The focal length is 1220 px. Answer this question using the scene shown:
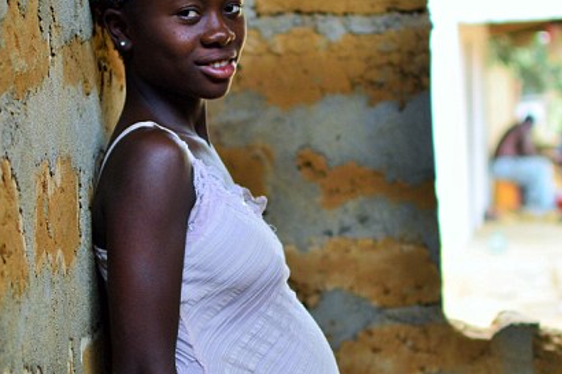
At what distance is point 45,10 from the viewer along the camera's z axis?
5.01ft

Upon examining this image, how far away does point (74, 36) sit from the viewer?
1717 millimetres

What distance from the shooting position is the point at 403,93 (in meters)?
3.02

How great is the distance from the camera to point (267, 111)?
301 centimetres

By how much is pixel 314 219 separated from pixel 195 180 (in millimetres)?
1363

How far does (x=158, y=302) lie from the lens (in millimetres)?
1560

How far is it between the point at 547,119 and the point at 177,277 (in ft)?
116

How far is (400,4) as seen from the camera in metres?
3.03

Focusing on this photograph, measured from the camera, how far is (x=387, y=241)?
9.90ft

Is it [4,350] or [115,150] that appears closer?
[4,350]

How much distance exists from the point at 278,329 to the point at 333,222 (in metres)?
1.23

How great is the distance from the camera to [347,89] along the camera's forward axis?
3.02 m

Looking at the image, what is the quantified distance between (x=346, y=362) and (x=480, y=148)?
14083mm

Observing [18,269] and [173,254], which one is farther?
[173,254]

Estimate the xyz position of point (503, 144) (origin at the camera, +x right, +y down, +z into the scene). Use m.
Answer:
(3.18, -0.60, 17.62)

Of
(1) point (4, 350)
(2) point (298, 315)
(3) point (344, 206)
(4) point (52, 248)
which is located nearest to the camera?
(1) point (4, 350)

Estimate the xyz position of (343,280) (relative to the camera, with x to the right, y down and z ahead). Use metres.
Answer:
(0.15, 0.23, 3.03)

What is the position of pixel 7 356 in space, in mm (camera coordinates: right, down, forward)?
(-286, 178, 1256)

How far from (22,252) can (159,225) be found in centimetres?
27

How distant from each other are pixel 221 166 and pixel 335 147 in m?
1.17

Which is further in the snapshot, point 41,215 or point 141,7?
point 141,7

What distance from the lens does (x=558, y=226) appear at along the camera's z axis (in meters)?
16.6

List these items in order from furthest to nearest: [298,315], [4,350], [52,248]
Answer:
[298,315] > [52,248] > [4,350]
